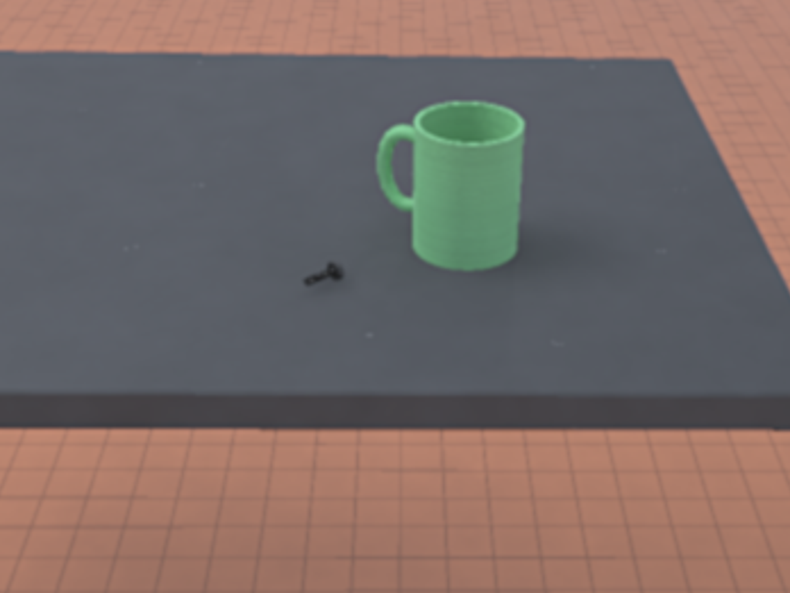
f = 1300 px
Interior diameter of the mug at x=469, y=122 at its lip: 0.072 metres
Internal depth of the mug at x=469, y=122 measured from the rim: 0.094 metres
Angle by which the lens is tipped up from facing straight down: 60°
